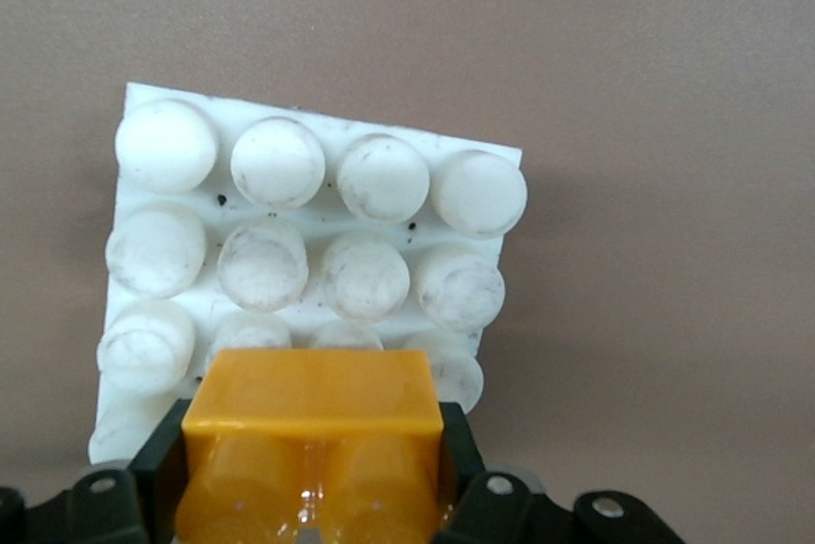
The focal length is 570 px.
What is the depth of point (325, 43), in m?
0.175
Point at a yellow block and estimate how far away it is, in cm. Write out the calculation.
Pixel: (308, 439)
Endpoints: (187, 453), (438, 453)
Apparent size = 438 - 187 = 251 px
Actual size: about 5.5 cm
Depth = focal length * actual size / apparent size = 570 * 5.5 / 251 = 12.5 cm
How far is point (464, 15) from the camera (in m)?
0.179
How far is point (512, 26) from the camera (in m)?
0.181
